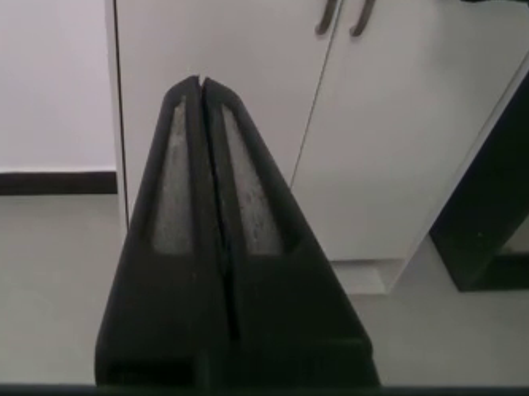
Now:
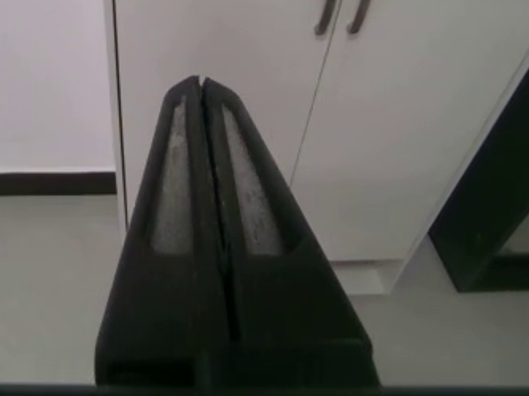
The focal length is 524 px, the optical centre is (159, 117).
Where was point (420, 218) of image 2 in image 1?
[420, 218]
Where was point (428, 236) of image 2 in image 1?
[428, 235]
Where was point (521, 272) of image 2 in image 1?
[522, 272]
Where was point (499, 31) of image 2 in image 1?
[500, 30]
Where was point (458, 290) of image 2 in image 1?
[459, 289]
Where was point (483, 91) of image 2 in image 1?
[484, 91]
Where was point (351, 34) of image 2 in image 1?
[354, 36]
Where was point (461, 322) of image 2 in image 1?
[462, 321]
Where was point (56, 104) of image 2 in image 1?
[56, 103]
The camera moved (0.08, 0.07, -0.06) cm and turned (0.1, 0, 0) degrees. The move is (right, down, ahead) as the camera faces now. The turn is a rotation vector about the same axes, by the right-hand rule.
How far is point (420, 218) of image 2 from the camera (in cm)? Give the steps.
Match in image 1: (420, 218)
Lens distortion: small
Corrected for the turn = (420, 218) rotated by (-0.1, 0, 0) degrees = (420, 219)
Disparity in y = 219 - 218 = 1 px, too small to triangulate
Estimated depth ≈ 89.5 cm
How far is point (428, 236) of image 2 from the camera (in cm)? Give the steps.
Match in image 1: (428, 235)
Lens distortion: small
Corrected for the turn = (428, 235) rotated by (-0.1, 0, 0) degrees = (428, 236)
Disparity in x = 428 - 428 = 0 px, too small to triangulate
Estimated depth ≈ 117.8 cm
